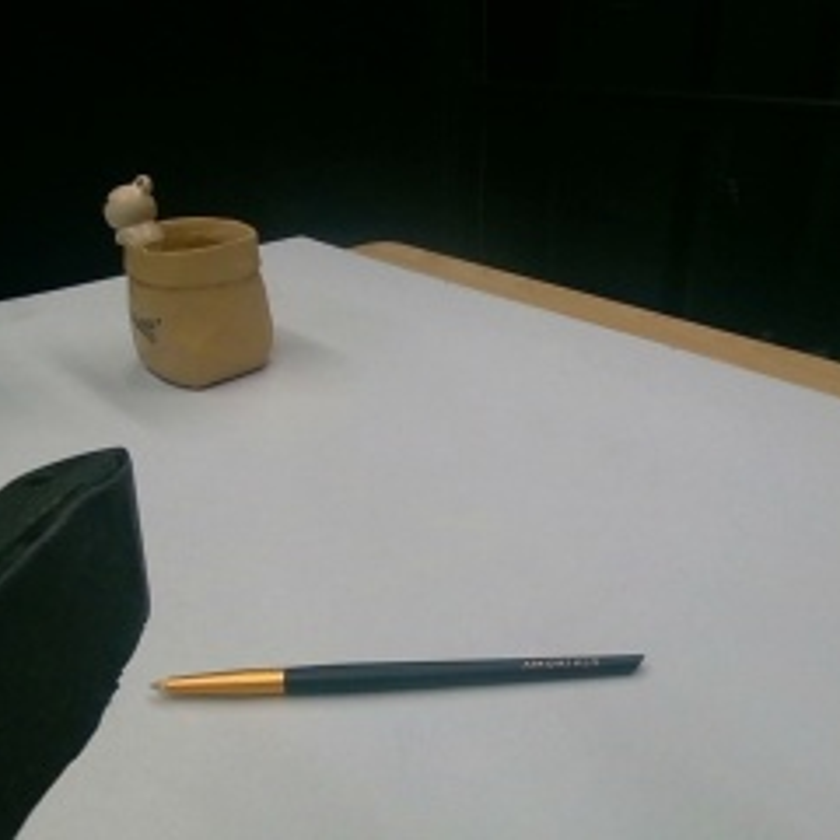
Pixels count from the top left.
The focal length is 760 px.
Quick check: the tan cup wider than 4 centimeters? (yes/no)
yes
What's the camera depth reading for the pen?
23 centimeters
For this image, determine the depth of the tan cup.
40 centimeters
